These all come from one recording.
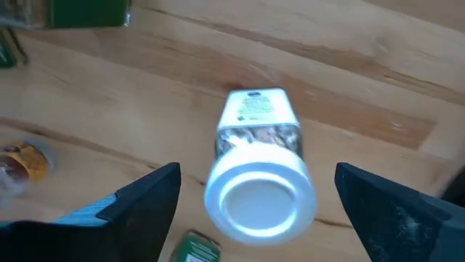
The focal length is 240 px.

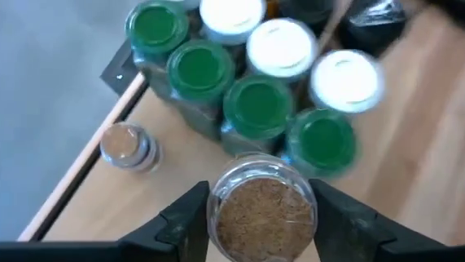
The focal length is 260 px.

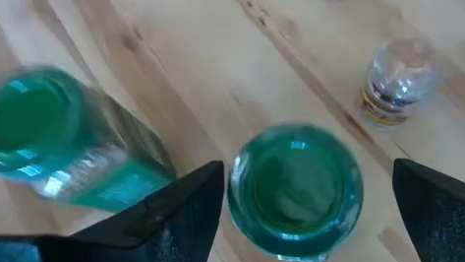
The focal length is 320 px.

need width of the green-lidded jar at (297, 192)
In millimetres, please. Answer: 44 mm
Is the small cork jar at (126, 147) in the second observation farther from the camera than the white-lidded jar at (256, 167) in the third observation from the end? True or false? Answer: true
